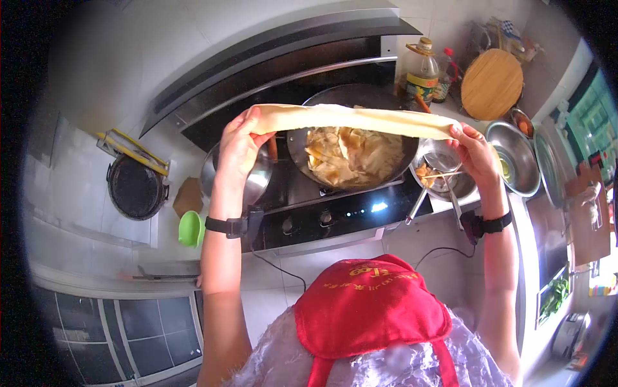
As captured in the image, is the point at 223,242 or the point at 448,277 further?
the point at 448,277

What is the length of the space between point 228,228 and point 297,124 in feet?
0.69

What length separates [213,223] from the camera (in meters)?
0.30

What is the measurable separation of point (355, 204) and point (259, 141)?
422 millimetres

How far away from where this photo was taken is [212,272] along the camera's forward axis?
0.29 m

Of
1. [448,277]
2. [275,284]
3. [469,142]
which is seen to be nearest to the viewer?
[469,142]

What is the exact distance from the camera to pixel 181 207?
2.695ft

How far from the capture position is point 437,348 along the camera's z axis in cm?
14.9

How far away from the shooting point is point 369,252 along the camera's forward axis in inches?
53.48

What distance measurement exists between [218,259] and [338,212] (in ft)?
1.48

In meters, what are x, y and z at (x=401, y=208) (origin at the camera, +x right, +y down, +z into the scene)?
(0.292, 0.025, 0.727)

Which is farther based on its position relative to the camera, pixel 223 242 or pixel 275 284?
pixel 275 284

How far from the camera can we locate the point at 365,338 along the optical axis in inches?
7.12

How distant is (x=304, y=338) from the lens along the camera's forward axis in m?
0.20

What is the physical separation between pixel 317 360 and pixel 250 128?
34.8cm

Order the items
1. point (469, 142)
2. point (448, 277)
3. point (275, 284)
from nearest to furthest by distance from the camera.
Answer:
1. point (469, 142)
2. point (275, 284)
3. point (448, 277)

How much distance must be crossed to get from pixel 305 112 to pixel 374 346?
1.126 feet

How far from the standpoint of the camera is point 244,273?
4.134 feet

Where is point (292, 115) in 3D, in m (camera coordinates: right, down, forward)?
(-0.056, -0.145, 0.309)

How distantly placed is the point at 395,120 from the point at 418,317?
30.1 cm

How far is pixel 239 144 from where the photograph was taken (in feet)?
0.96

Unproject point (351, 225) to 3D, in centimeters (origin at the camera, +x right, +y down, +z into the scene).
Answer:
(8.9, 8.0, 69.9)
